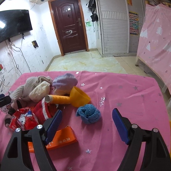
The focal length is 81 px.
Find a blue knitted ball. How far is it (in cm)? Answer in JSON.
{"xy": [88, 115], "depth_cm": 11.8}
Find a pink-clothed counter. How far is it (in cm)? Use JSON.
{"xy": [132, 92], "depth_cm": 16.5}
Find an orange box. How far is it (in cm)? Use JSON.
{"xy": [62, 141], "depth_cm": 9.5}
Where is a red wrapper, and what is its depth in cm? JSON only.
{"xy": [23, 119], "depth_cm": 9.7}
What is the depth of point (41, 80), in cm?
17.0
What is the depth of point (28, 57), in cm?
113.7
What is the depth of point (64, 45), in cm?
223.8
